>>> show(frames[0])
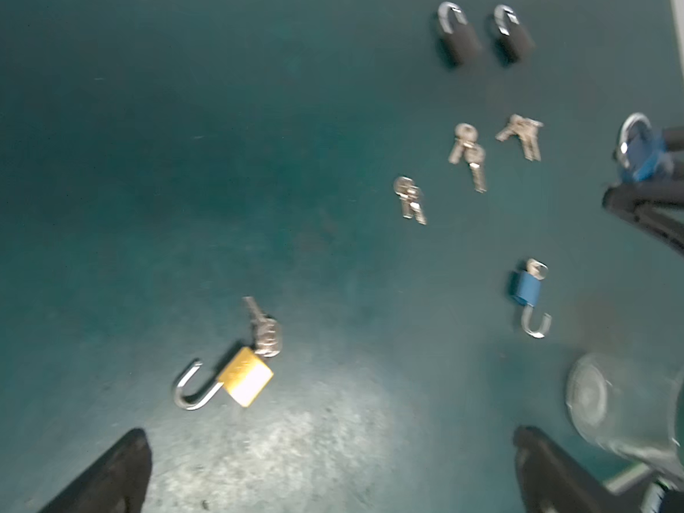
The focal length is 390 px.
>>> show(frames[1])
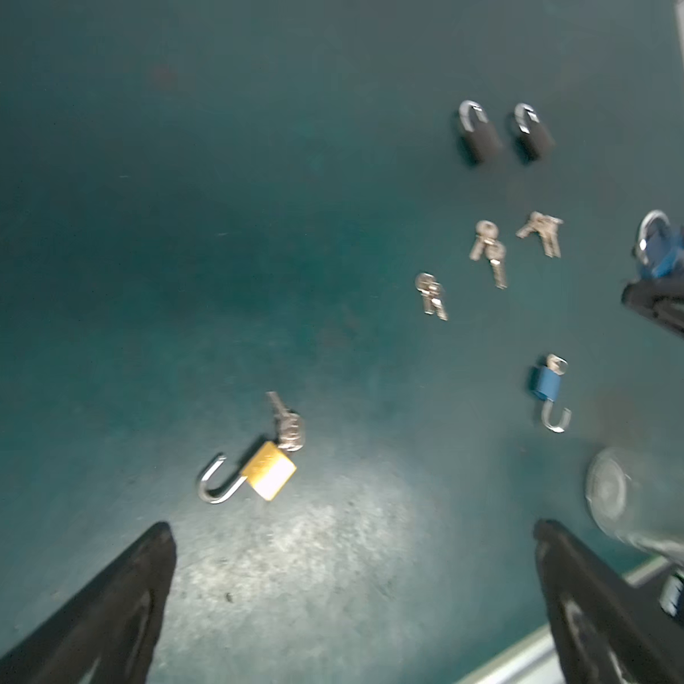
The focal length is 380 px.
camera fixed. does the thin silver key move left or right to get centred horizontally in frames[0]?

Left.

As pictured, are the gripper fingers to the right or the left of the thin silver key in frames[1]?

Left.

